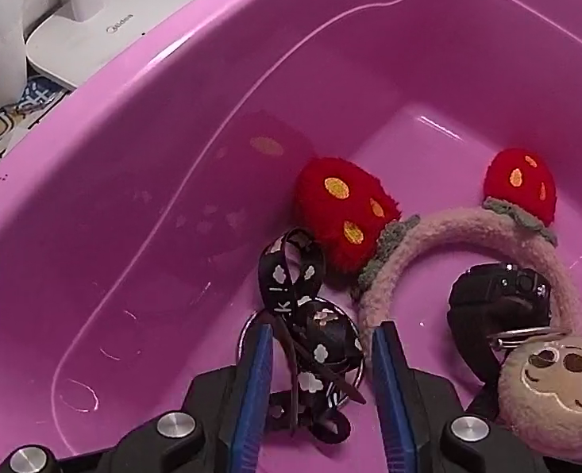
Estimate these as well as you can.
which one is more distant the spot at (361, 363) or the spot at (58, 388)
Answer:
The spot at (361, 363)
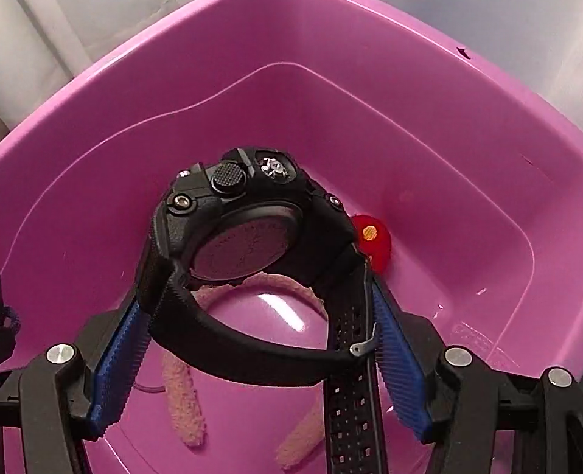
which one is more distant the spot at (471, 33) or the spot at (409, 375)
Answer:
The spot at (471, 33)
